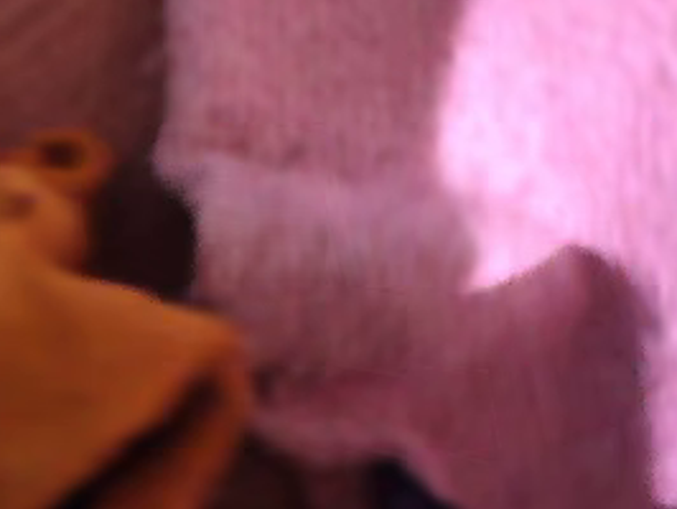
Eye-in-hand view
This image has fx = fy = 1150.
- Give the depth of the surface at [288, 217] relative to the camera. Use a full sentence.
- The camera sees the surface at [288, 217] at a depth of 11.8 cm.
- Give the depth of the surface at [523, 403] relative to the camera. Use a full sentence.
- The camera sees the surface at [523, 403] at a depth of 12.9 cm.
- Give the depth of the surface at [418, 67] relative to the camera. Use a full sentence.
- The camera sees the surface at [418, 67] at a depth of 13.0 cm.
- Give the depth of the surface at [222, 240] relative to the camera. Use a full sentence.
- The camera sees the surface at [222, 240] at a depth of 11.7 cm.
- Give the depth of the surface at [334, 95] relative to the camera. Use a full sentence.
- The camera sees the surface at [334, 95] at a depth of 12.9 cm.
